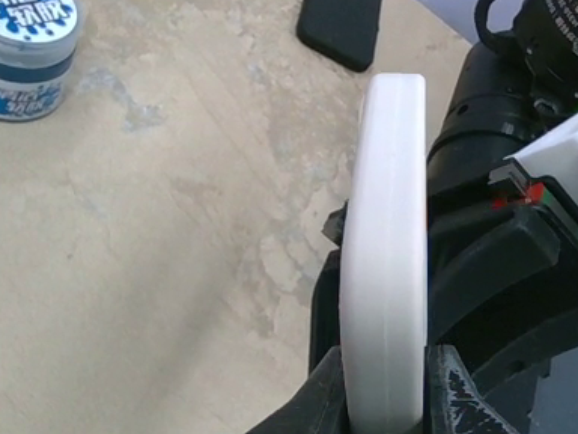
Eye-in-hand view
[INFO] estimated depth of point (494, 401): 0.46 meters.
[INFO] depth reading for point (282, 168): 0.51 meters.
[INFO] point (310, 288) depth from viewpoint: 0.47 meters.
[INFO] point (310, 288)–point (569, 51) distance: 0.28 meters.
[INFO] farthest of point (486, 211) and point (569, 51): Point (569, 51).
